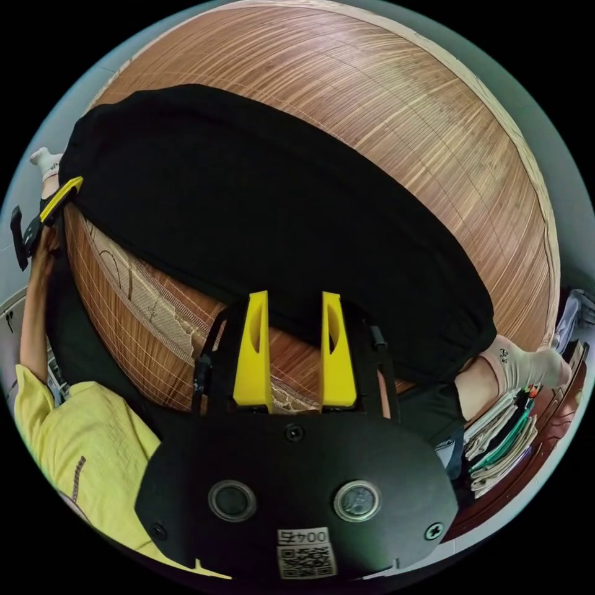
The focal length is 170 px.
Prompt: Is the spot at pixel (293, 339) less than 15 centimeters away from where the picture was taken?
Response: No

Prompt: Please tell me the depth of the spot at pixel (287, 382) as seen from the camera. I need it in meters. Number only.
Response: 0.237

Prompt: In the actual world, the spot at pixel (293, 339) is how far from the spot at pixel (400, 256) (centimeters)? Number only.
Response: 15.7

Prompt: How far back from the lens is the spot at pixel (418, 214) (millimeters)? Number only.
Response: 145

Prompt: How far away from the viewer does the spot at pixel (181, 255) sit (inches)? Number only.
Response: 6.7

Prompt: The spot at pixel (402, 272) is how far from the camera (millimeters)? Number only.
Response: 168

